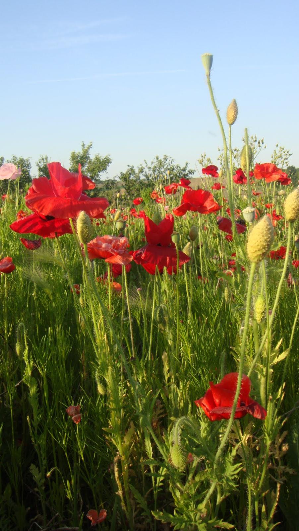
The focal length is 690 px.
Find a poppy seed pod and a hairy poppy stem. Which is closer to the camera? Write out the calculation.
Poppy seed pod: pixel (260, 240), depth ≈ 34.9 cm
Hairy poppy stem: pixel (275, 301), depth ≈ 42.9 cm
Comparison: 34.9 < 42.9
Answer: poppy seed pod
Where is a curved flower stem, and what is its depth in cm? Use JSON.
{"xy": [242, 362], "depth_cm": 36.3}
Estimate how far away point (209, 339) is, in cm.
51.8
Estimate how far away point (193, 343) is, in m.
0.515
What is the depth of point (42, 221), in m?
0.509
